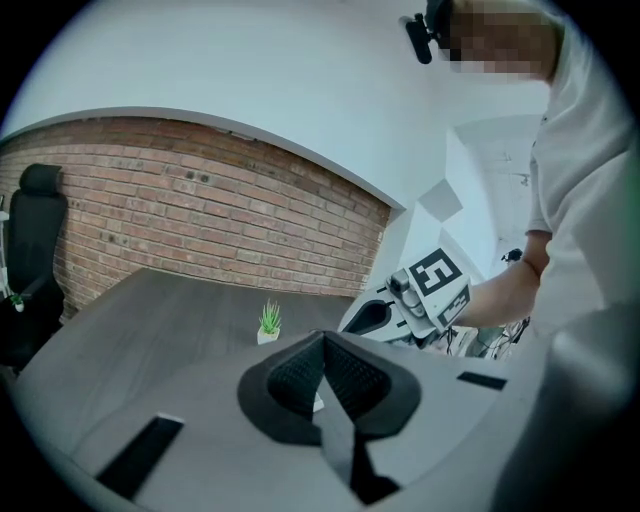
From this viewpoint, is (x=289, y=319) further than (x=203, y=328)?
Yes

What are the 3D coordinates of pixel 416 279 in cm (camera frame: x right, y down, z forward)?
(12.1, 2.9, 17.1)

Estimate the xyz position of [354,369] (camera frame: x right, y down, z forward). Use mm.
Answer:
(19, 64, 73)

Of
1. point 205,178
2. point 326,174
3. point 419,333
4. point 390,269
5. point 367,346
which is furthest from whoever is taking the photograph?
point 390,269

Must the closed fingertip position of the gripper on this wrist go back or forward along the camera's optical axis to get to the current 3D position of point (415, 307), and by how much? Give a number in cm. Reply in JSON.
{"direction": "forward", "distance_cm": 5.7}

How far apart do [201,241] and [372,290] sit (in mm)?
719

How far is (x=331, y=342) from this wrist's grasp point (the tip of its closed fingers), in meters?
0.01

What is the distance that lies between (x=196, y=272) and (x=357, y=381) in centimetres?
79.6

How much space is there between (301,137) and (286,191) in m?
0.25

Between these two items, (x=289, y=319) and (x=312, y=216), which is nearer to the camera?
(x=289, y=319)

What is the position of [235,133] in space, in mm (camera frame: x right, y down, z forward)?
(-373, -542, 502)

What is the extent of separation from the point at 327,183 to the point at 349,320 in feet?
2.39

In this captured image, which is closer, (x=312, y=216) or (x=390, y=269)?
(x=312, y=216)

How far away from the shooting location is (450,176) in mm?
666

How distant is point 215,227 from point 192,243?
13.2cm

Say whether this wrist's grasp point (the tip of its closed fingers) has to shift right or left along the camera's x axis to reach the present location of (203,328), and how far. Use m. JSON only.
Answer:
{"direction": "left", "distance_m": 0.345}

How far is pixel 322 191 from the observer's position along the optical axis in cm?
75.7

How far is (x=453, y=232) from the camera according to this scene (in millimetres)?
1190

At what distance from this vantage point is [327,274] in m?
0.89

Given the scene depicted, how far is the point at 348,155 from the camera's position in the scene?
62.1 cm

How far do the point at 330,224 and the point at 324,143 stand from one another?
407 millimetres

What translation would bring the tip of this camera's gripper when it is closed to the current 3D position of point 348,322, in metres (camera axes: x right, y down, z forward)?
(0.033, 0.043, 0.097)

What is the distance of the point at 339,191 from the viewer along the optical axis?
2.610 feet

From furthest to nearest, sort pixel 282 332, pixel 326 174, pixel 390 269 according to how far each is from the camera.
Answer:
pixel 390 269 > pixel 326 174 > pixel 282 332

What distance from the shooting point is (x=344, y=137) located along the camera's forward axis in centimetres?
59.0

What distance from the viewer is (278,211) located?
0.69 meters

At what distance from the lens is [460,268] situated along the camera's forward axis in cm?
13.4
